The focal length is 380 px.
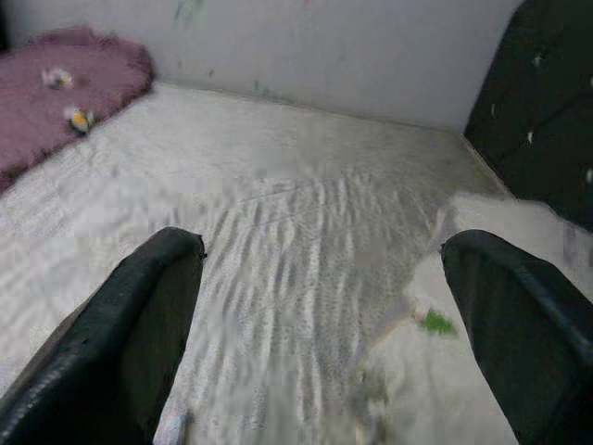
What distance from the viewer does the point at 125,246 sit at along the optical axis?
679 mm

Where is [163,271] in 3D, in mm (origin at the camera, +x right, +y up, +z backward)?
(-26, -10, -75)

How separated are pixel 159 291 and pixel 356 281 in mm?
640

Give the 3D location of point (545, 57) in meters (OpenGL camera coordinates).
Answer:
(0.673, 0.437, -1.028)

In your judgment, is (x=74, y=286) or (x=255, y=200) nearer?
(x=74, y=286)

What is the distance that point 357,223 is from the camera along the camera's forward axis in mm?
846

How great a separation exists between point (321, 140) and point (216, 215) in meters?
0.540

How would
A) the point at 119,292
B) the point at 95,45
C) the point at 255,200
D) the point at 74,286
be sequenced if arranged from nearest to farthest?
the point at 119,292, the point at 74,286, the point at 255,200, the point at 95,45

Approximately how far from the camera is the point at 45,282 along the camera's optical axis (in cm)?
58.8

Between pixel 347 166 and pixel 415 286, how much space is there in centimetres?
60.3

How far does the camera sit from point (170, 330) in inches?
3.15

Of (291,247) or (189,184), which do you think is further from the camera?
(189,184)

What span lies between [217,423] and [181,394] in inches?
2.32

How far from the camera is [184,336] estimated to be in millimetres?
93

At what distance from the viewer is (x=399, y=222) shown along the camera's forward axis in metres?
0.878

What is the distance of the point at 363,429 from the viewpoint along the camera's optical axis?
451 mm

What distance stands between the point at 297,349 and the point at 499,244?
499 mm

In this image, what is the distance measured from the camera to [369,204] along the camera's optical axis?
36.28 inches

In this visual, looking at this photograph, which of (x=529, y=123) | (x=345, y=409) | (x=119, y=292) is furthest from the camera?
(x=529, y=123)

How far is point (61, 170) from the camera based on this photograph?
853mm

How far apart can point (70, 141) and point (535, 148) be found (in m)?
1.207

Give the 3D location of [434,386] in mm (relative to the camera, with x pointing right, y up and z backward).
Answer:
(147, -179, -406)

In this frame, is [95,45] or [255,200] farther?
[95,45]
